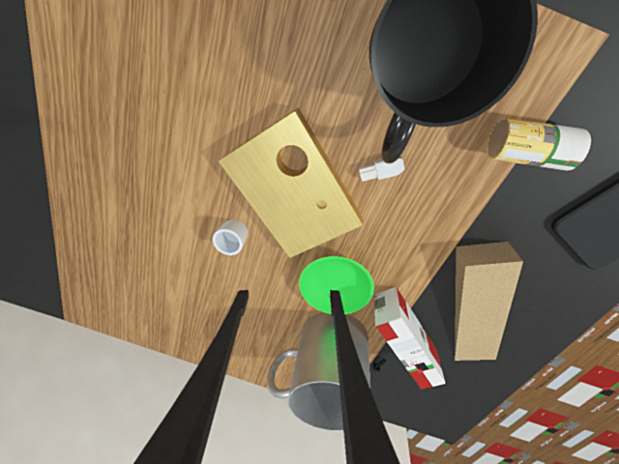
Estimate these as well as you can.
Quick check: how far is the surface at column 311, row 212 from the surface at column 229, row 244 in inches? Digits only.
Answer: 4.3
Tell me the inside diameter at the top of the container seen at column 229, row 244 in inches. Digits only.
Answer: 1.1
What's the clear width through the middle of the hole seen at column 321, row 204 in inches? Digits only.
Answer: 0.4
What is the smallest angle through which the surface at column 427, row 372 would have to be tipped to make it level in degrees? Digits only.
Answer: 0
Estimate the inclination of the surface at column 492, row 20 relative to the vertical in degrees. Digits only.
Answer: 1
